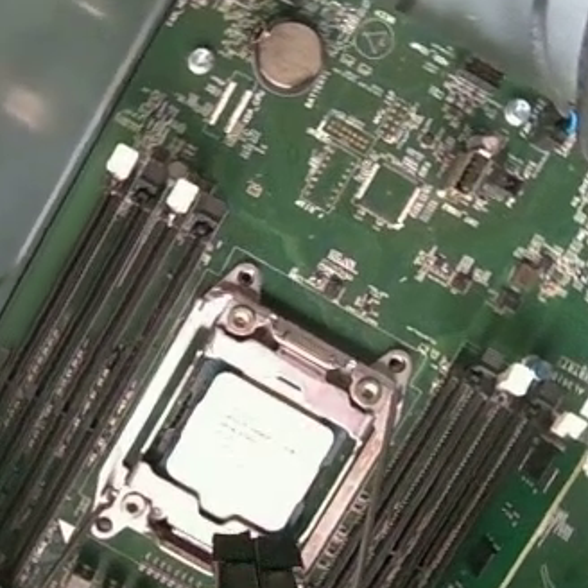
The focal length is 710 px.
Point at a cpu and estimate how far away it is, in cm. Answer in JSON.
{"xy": [250, 443], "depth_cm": 22.5}
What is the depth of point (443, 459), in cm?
22.9
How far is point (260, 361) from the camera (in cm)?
22.4
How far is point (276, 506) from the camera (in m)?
0.23
